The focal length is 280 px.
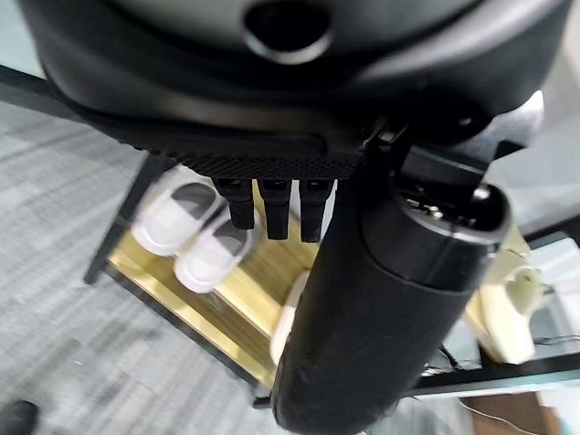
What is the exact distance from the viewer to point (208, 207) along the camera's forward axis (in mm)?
455

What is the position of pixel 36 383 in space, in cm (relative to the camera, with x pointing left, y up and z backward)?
(47.9, -31.3, -52.8)

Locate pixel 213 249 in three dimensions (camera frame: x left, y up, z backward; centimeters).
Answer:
(12.4, -5.1, -45.3)

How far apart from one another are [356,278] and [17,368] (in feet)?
2.428

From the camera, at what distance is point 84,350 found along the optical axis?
0.596 m

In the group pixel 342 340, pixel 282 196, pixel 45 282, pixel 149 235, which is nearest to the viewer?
pixel 342 340

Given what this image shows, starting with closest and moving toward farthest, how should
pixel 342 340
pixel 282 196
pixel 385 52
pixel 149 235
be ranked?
pixel 385 52
pixel 342 340
pixel 282 196
pixel 149 235

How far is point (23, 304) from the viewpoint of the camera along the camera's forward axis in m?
0.569

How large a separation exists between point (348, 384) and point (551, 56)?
0.086m

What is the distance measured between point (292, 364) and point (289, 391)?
1.2 cm

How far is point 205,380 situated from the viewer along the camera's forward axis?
0.709 m

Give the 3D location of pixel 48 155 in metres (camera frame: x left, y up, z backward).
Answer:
(0.603, 0.153, -0.730)

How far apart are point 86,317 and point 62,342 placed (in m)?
0.060

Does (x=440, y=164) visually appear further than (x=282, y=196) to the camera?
No

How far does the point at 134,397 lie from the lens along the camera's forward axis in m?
0.610

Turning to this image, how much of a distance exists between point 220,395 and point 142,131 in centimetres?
82.5

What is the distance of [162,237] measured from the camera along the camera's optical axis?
1.413ft

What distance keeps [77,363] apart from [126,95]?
0.736 m

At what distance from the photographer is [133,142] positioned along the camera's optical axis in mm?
64

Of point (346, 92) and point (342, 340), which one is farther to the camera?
point (342, 340)

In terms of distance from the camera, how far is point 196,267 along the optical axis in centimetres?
43.8

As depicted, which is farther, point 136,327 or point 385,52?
point 136,327

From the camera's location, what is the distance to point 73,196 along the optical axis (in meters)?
0.721
